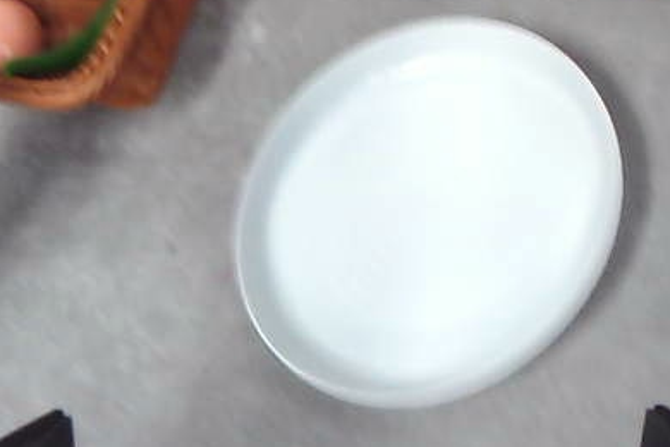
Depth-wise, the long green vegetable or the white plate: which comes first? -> The white plate
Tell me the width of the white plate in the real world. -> 183 mm
